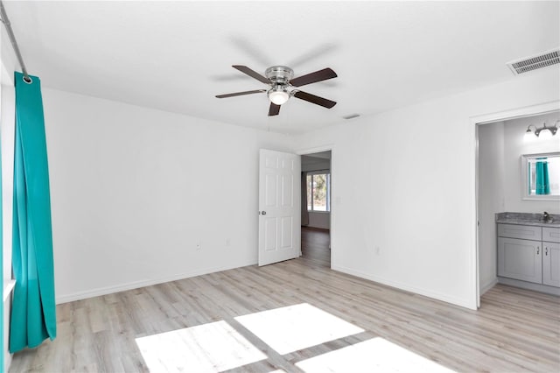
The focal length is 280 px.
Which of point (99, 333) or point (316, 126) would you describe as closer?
point (99, 333)

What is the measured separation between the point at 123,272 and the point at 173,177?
145cm

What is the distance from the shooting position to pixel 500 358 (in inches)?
87.0

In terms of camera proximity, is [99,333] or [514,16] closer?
[514,16]

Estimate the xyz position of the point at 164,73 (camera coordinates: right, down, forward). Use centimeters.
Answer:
(-117, -115, 282)

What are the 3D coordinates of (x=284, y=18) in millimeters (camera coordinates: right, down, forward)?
(33, -1162, 1936)

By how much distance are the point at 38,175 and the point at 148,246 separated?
73.8 inches

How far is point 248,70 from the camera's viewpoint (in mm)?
2104

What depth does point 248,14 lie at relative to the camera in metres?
1.89

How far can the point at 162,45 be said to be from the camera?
7.51 feet

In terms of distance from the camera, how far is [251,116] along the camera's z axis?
4.32 m

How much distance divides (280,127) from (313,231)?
5066 mm

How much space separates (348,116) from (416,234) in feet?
6.48

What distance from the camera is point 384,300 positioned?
11.1 feet

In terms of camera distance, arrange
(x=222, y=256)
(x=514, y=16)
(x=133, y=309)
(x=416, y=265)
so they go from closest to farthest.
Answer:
(x=514, y=16) < (x=133, y=309) < (x=416, y=265) < (x=222, y=256)

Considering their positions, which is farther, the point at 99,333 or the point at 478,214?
the point at 478,214

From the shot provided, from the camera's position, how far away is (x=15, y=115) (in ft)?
7.48

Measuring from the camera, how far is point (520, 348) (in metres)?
2.34

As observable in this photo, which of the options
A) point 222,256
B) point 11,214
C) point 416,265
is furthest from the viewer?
point 222,256

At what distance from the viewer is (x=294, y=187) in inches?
219

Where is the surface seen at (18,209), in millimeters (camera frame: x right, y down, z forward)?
(-2110, 187, 2256)

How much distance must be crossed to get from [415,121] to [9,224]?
14.6 ft

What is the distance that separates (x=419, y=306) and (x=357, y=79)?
2659mm
